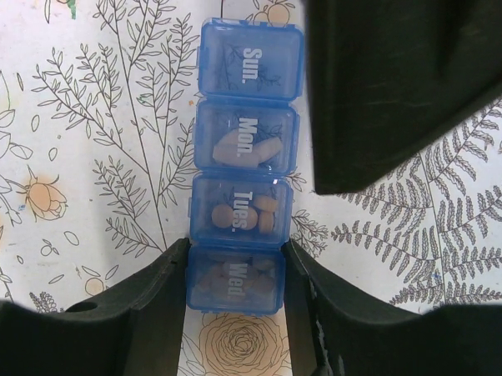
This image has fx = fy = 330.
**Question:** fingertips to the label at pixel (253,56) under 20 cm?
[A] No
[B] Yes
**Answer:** [B] Yes

